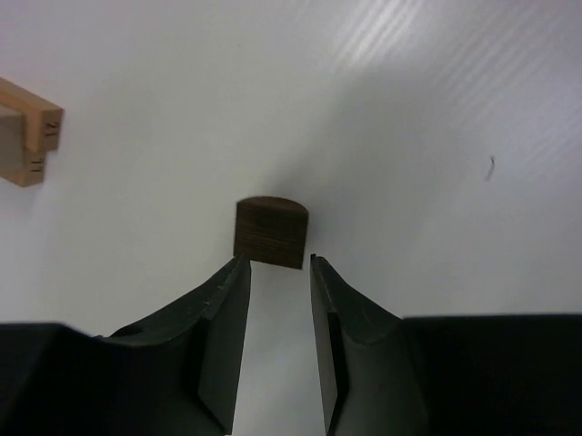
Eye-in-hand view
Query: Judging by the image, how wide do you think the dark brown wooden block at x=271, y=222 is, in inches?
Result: 1.4 in.
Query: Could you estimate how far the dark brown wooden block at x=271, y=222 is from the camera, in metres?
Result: 0.167 m.
